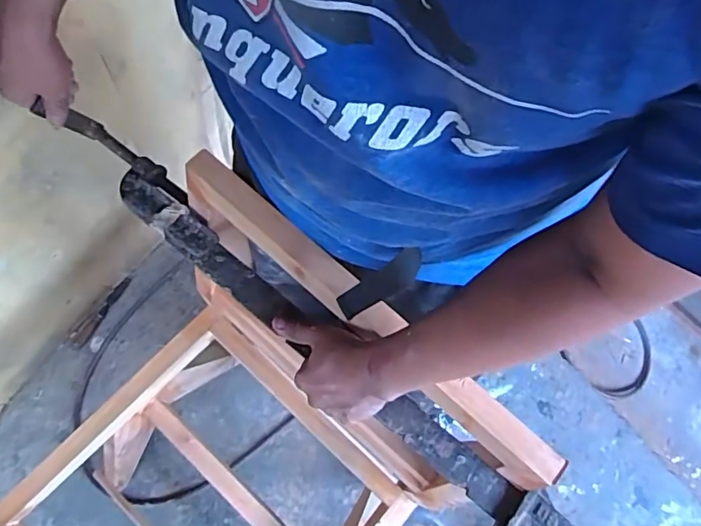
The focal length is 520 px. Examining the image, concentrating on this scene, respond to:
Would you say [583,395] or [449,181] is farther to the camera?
[583,395]

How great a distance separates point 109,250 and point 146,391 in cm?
46.3

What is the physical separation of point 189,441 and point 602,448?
985 millimetres

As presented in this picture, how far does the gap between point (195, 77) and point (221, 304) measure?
0.531 meters

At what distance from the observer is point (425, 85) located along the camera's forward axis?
20.8 cm

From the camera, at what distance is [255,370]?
86.9 centimetres

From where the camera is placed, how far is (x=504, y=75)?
175 millimetres

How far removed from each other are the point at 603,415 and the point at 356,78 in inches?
52.49

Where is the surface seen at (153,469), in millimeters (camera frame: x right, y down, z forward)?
(-452, 475, 1188)

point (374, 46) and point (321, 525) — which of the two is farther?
point (321, 525)

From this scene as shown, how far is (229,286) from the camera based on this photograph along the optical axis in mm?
581

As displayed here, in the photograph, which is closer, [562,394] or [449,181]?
[449,181]

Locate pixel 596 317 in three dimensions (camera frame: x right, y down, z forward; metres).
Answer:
(0.147, 0.033, 0.310)

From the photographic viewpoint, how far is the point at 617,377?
1.409 m

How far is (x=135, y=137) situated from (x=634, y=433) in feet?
4.464

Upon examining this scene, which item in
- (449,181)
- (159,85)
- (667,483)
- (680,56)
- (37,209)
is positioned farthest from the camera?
(667,483)

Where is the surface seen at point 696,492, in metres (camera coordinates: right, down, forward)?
(0.906, 0.601, 1.355)

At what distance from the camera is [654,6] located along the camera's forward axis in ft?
0.432

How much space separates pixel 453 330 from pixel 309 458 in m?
0.947

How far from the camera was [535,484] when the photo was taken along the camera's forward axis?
1.615ft

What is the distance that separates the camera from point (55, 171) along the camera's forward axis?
34.72 inches

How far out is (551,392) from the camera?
1.311 m

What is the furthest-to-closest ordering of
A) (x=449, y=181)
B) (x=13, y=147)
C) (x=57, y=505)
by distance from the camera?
(x=57, y=505) → (x=13, y=147) → (x=449, y=181)
